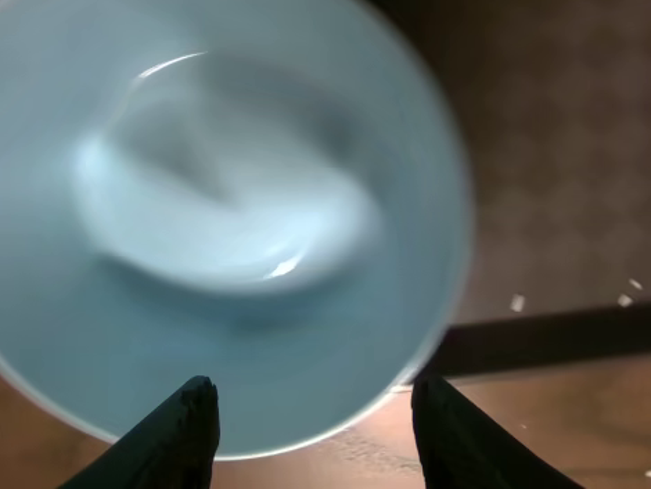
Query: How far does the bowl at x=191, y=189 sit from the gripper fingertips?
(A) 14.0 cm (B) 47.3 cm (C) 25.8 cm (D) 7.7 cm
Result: D
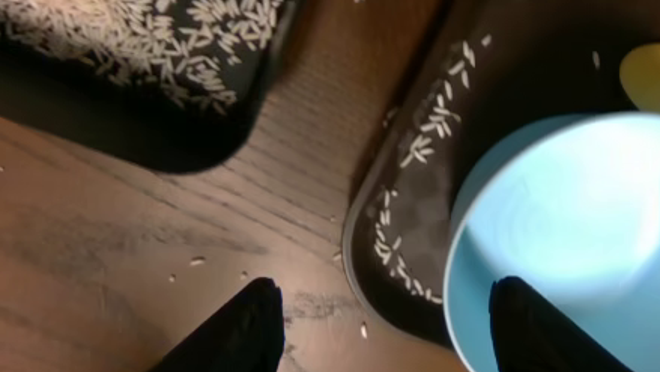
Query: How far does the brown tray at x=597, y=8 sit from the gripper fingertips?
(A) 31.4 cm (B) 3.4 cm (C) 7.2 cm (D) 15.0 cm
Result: D
